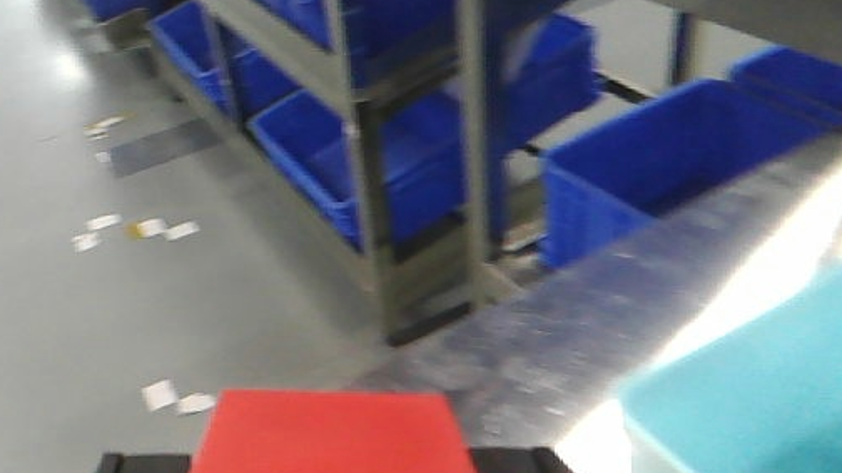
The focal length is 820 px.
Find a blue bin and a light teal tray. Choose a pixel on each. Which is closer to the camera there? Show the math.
Blue bin: pixel (689, 141), depth ≈ 123.8 cm
Light teal tray: pixel (742, 427), depth ≈ 36.6 cm
Depths: 36.6 < 123.8
Closer: light teal tray
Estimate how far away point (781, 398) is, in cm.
36.9
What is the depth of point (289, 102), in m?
1.753
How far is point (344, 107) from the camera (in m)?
1.288
